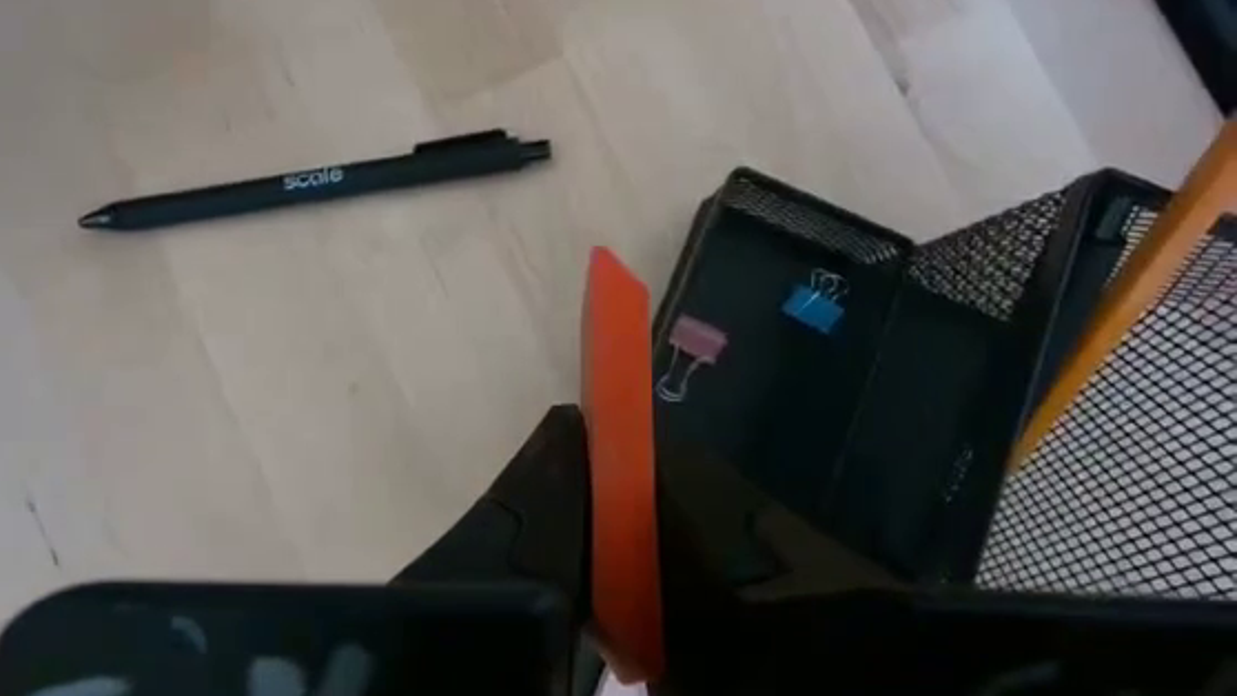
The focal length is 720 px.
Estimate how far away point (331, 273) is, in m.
0.224
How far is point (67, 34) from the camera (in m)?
0.233
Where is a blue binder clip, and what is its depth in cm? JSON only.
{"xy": [816, 300], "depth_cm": 21.9}
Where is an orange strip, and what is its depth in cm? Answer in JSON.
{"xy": [619, 300], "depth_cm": 9.2}
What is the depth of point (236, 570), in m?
0.214
